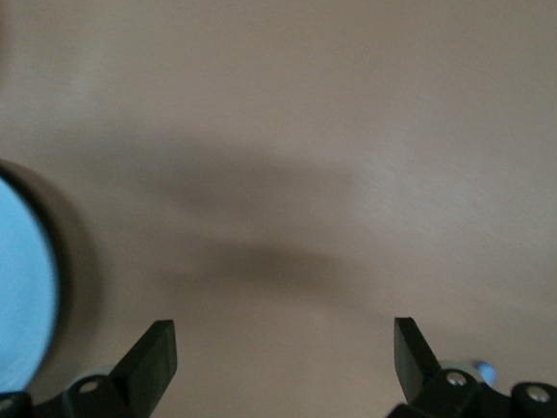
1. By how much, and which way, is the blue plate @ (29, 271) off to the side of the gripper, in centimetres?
left 18.1 cm
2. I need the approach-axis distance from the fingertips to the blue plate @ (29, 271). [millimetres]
91 mm
